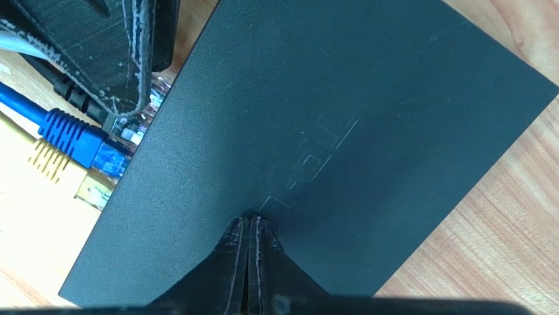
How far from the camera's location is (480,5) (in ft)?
0.506

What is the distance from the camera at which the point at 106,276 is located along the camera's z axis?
0.156 meters

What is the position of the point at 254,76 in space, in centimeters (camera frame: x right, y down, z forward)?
(-0.8, -2.5, 13.5)

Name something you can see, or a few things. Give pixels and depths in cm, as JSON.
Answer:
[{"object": "yellow plug", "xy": [87, 188], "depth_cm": 15.2}, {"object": "blue plug", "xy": [77, 135], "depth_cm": 14.8}]

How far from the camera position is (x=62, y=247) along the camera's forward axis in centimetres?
19.3

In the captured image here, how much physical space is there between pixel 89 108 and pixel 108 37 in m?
0.048

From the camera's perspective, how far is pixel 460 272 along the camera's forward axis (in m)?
0.182

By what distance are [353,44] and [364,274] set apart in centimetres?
7.9

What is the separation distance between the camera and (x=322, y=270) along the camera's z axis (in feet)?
0.506

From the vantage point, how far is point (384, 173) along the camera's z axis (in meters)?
0.143

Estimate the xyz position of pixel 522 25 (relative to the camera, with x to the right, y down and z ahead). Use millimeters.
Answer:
(82, -45, 155)

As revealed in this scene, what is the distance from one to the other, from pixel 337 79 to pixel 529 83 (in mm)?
57

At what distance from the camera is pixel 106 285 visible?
158 millimetres

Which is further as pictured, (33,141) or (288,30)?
(33,141)

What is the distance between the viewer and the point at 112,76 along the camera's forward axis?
4.76 inches

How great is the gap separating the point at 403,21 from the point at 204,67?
60 millimetres

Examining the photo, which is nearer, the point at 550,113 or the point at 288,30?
the point at 288,30
